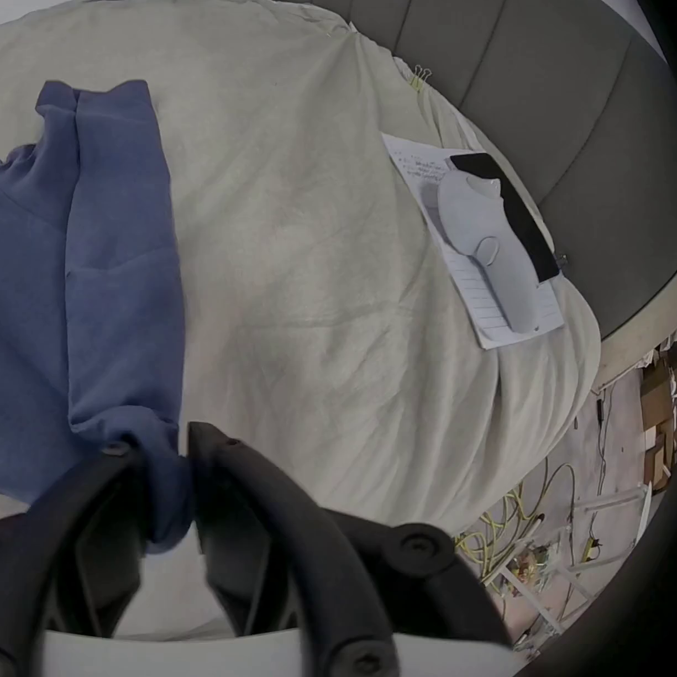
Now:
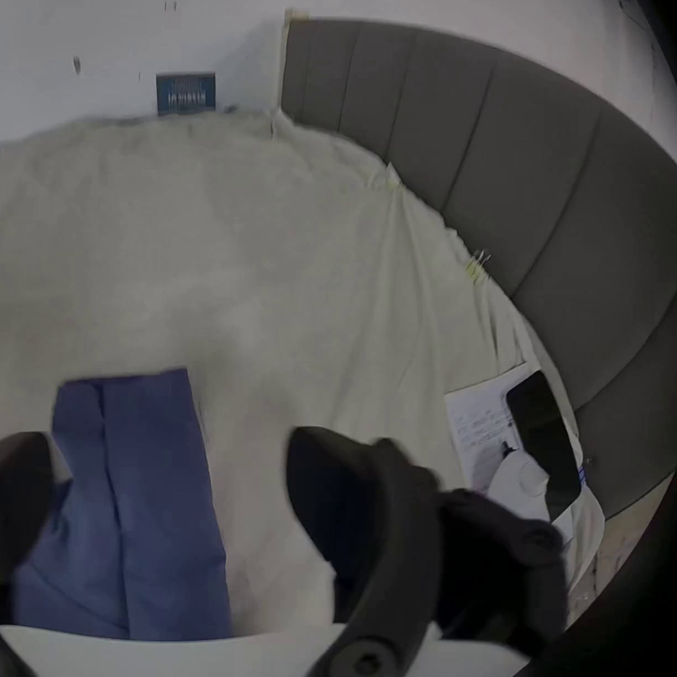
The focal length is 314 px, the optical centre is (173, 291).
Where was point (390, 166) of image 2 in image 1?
[351, 23]
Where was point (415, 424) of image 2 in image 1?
[350, 135]
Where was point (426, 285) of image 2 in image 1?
[366, 77]
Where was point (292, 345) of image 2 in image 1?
[236, 79]
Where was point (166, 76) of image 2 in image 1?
out of view
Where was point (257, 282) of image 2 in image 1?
[212, 54]
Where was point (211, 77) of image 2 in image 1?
out of view
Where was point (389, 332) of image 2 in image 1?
[325, 87]
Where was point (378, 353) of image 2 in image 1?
[313, 93]
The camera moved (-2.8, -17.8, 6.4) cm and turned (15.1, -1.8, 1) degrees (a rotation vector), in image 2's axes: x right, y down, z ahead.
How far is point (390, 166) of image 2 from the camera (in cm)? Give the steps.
Match in image 1: (351, 23)
Lens distortion: too large to triangulate
Depth ≈ 41.3 cm
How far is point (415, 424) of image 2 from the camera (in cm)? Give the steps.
Match in image 1: (350, 135)
Lens distortion: too large to triangulate
Depth ≈ 18.1 cm
